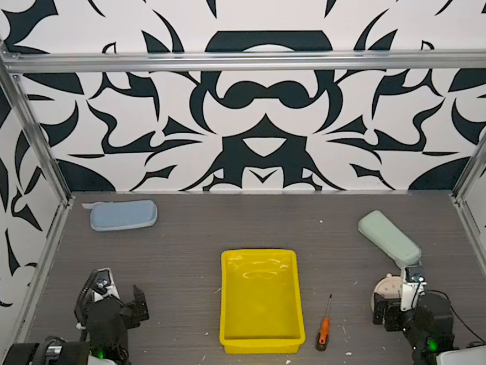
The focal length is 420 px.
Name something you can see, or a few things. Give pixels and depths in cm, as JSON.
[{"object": "yellow plastic bin", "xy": [261, 312], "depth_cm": 99.2}]
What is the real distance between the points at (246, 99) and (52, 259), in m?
0.672
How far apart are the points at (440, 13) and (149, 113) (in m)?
0.708
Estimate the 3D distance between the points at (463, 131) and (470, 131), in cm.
1.8
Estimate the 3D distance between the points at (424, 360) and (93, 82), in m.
0.943
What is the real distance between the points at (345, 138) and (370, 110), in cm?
9.9
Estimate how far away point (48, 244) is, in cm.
119.2
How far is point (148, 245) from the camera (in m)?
1.132
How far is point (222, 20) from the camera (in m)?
0.897
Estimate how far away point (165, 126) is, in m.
1.110
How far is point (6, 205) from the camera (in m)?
1.004
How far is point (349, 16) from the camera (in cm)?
89.3
